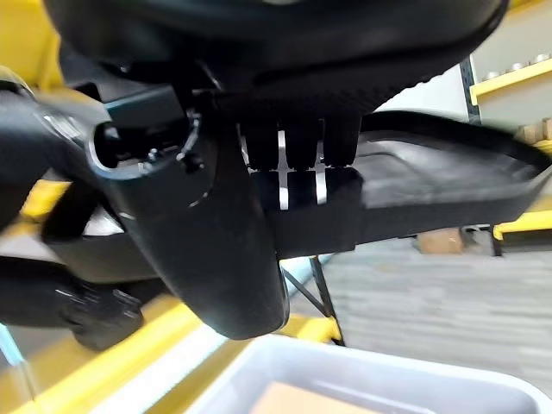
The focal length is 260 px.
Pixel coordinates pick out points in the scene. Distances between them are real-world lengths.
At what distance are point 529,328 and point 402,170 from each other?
137.3cm

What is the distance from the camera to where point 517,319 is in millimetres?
1083

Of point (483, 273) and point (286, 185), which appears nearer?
point (286, 185)

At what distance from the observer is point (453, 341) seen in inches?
43.11

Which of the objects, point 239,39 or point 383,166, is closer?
point 239,39

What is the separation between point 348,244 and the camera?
0.345 feet

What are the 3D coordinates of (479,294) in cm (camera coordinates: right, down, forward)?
(103.2, 40.7, 131.0)

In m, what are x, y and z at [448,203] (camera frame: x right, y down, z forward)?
(0.073, -0.004, 0.109)

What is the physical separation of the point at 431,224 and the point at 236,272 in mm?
87

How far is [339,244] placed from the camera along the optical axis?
0.104 m

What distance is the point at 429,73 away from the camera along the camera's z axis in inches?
2.10

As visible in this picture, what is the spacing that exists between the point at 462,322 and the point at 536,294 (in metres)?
0.370

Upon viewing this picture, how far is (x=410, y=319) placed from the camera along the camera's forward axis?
4.278 ft

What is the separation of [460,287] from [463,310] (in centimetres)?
21.8

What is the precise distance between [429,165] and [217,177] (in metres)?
0.150

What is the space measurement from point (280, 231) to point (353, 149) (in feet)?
0.135

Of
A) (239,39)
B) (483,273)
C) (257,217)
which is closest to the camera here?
(239,39)

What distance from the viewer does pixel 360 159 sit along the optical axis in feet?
0.525

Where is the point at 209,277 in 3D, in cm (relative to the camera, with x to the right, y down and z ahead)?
(-1.9, 1.8, 7.6)

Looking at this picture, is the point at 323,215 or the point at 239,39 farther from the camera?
the point at 323,215

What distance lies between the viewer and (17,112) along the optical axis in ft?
0.432

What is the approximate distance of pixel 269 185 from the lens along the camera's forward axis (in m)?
0.098

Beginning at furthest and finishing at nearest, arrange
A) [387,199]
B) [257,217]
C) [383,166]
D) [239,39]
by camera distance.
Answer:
[383,166] → [387,199] → [257,217] → [239,39]
